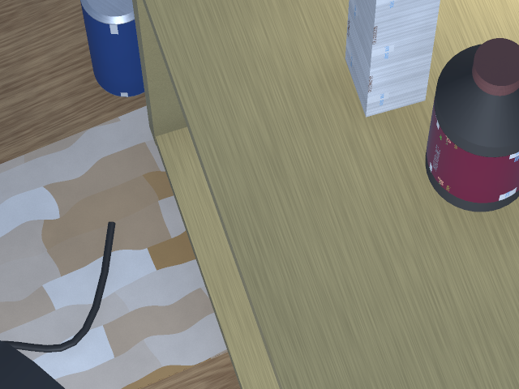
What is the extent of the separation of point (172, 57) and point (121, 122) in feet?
1.017

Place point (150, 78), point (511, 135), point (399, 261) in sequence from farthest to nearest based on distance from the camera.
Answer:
point (150, 78), point (399, 261), point (511, 135)

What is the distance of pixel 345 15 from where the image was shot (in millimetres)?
1382

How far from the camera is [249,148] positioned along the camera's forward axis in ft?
4.419

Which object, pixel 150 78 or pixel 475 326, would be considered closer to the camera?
pixel 475 326

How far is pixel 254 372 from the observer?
1.580 m

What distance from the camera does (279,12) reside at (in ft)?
4.537

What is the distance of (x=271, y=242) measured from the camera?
1.323m

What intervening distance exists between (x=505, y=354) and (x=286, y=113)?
206 mm

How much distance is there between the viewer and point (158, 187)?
5.428 ft

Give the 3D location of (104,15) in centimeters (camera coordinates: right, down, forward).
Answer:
(-11.3, -13.0, 156.3)

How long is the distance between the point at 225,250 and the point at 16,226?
163mm

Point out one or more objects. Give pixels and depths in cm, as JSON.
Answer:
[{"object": "bottle", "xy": [477, 128], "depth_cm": 123.2}]

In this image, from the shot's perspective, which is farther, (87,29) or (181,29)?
(87,29)

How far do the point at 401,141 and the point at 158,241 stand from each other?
1.118ft

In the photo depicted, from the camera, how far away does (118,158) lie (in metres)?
1.664

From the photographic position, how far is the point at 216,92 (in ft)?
4.468

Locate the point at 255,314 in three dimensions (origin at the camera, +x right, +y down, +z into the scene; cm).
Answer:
(-0.2, 7.3, 130.9)
